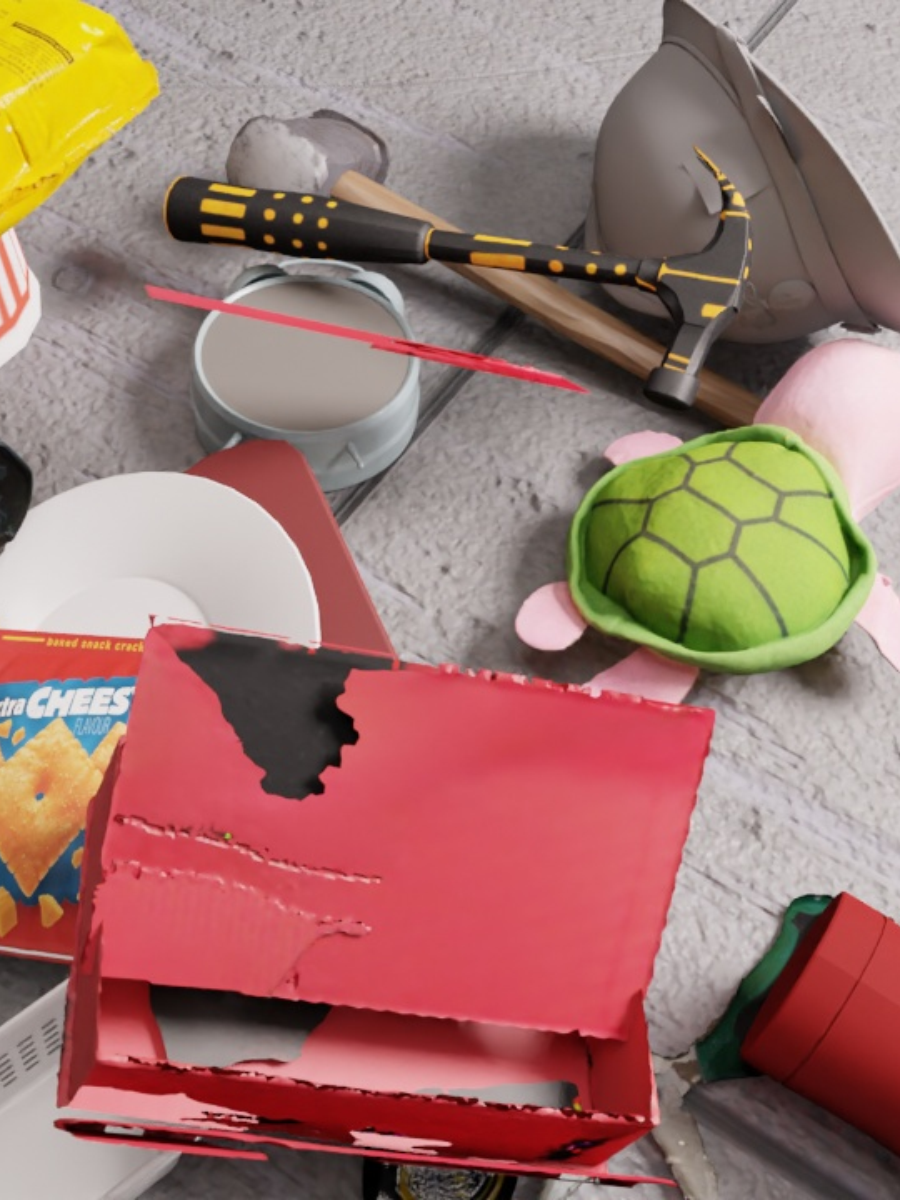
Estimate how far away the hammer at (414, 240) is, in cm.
84.3
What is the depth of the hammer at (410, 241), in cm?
77.4
